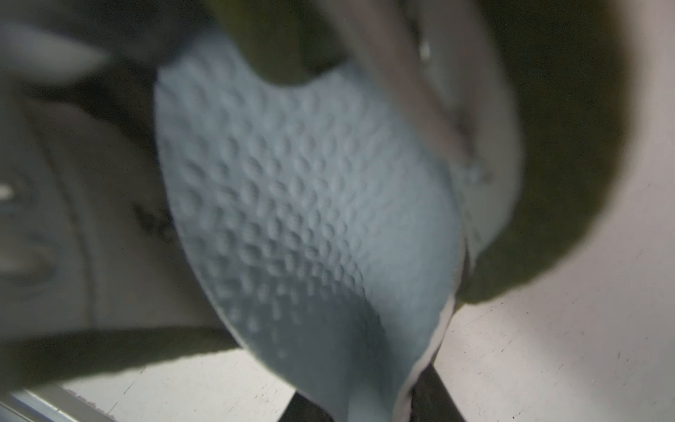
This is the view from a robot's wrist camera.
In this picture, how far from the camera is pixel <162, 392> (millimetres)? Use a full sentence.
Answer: The camera sees pixel <162, 392> at a depth of 162 mm.
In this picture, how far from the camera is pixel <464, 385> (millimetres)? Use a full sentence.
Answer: The camera sees pixel <464, 385> at a depth of 183 mm.
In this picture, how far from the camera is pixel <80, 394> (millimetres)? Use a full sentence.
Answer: The camera sees pixel <80, 394> at a depth of 157 mm.
